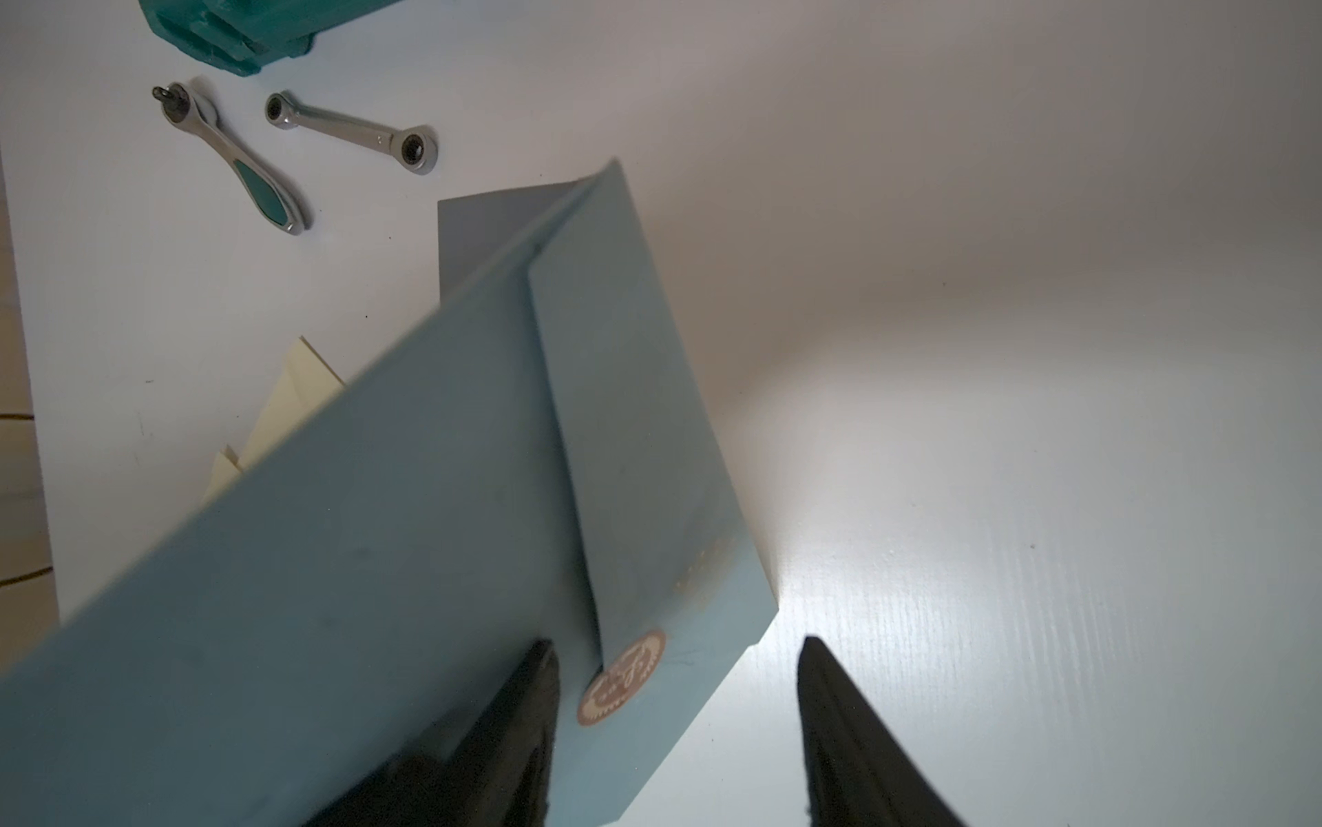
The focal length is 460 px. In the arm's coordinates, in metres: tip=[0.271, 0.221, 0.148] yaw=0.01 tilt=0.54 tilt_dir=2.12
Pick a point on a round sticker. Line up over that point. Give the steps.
Round sticker: at (622, 677)
Going straight down, the gripper lands at: (757, 513)
Offset right in the picture ≈ -0.024 m
Offset up in the picture ≈ -0.021 m
Picture right, in the arm's axes = (cos(yaw), sin(yaw)) = (cos(0.01), sin(0.01)) = (1.000, 0.010)
Picture up, in the arm's axes = (-sin(yaw), cos(yaw)) = (-0.010, 1.000)
Move = offset right · picture right + offset up · picture up = -0.024 · (1.000, 0.010) + (-0.021) · (-0.010, 1.000) = (-0.024, -0.021) m
Target = tip + move = (0.271, 0.221) + (-0.024, -0.021) = (0.247, 0.200) m
Length of the move = √((-0.024)² + (-0.021)²) = 0.032 m
Lined up already (within 0.02 m)? 0.032 ≥ 0.02, so no
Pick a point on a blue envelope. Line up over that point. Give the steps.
Blue envelope: at (428, 536)
Going straight down, the gripper lands at: (757, 513)
Offset right in the picture ≈ -0.027 m
Offset up in the picture ≈ 0.032 m, ignoring height (the point only appears below the landing spot because of the viewpoint)
Picture right, in the arm's axes = (cos(yaw), sin(yaw)) = (cos(0.01), sin(0.01)) = (1.000, 0.010)
Picture up, in the arm's axes = (-sin(yaw), cos(yaw)) = (-0.010, 1.000)
Move = offset right · picture right + offset up · picture up = -0.027 · (1.000, 0.010) + 0.032 · (-0.010, 1.000) = (-0.027, 0.032) m
Target = tip + move = (0.271, 0.221) + (-0.027, 0.032) = (0.244, 0.253) m
Length of the move = √((-0.027)² + 0.032²) = 0.042 m
Lined up already (within 0.02 m)? 0.042 ≥ 0.02, so no
